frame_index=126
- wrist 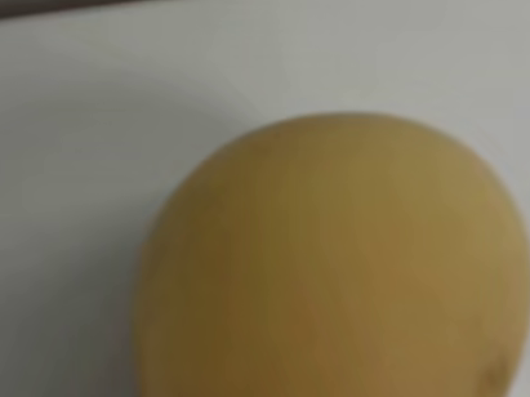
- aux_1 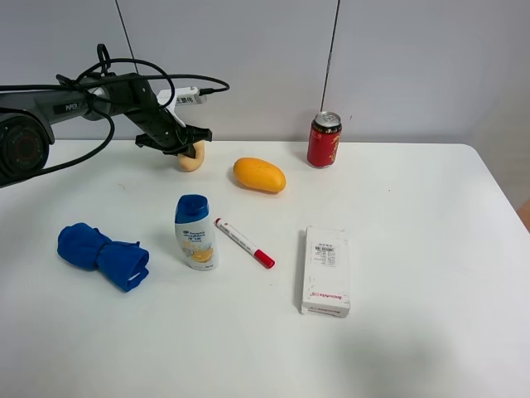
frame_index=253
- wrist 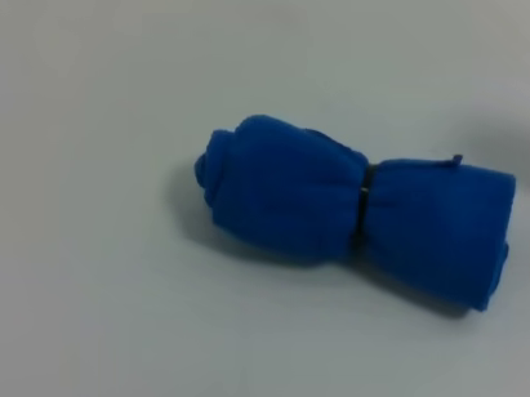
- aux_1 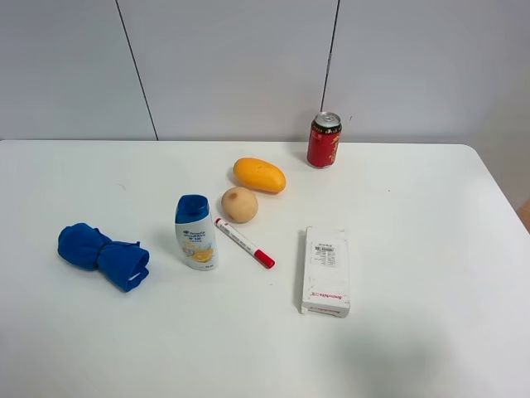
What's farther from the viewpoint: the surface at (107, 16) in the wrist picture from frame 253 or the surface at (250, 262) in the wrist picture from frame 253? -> surface at (107, 16) in the wrist picture from frame 253
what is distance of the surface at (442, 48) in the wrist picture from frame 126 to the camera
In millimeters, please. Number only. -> 142
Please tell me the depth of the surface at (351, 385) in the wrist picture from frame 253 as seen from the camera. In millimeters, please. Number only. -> 311
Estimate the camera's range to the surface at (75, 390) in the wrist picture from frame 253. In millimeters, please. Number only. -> 320
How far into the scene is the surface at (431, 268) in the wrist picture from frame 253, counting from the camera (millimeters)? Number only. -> 316
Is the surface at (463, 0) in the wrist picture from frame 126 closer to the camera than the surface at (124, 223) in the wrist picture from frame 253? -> yes
